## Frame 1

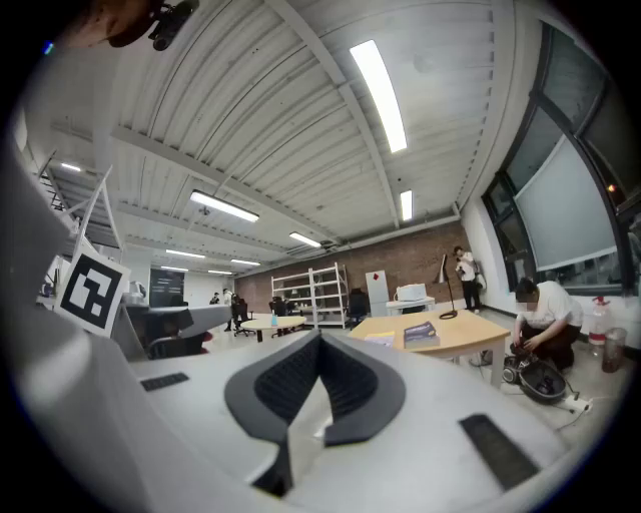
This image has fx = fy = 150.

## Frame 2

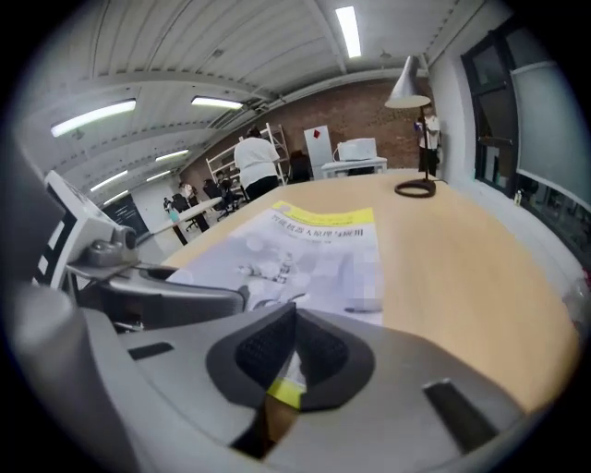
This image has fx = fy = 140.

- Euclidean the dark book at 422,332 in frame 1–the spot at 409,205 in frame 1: 9 ft
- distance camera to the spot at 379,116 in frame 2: 7 ft
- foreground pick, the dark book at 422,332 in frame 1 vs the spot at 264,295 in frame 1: the dark book at 422,332 in frame 1
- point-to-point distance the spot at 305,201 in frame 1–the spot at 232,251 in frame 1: 12 ft
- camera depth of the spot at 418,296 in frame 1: 7 ft
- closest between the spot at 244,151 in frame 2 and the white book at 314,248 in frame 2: the white book at 314,248 in frame 2
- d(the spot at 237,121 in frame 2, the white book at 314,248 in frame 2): 16 ft
